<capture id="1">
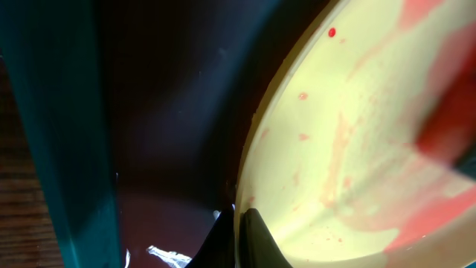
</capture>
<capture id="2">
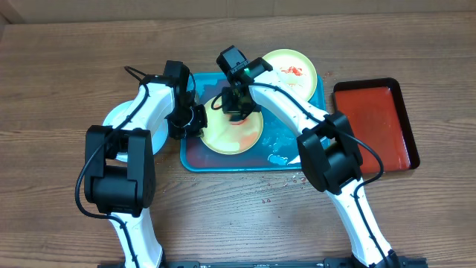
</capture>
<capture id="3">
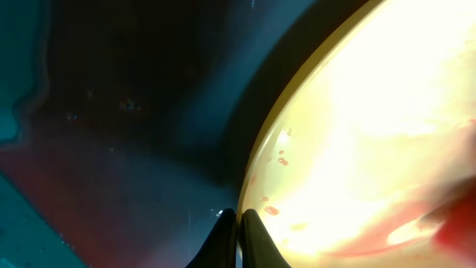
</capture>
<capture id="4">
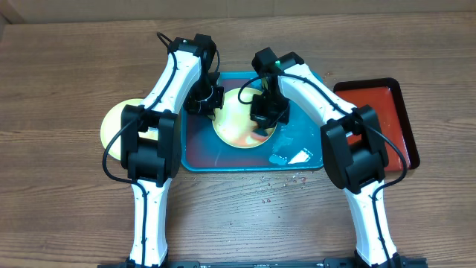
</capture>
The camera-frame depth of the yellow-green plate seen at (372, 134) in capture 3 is 9.7 cm.
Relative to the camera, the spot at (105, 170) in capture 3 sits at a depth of 9.2 cm.
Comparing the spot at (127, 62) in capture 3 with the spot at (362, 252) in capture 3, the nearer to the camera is the spot at (127, 62) in capture 3.
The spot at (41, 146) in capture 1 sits 6.7 cm from the camera.
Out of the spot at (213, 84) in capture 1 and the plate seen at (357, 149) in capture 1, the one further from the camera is the plate seen at (357, 149) in capture 1.
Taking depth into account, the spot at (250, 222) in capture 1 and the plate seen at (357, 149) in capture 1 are 5.7 cm apart.
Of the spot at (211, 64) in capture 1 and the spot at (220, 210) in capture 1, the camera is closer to the spot at (211, 64) in capture 1.
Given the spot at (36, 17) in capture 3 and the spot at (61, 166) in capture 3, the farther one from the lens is the spot at (61, 166) in capture 3.
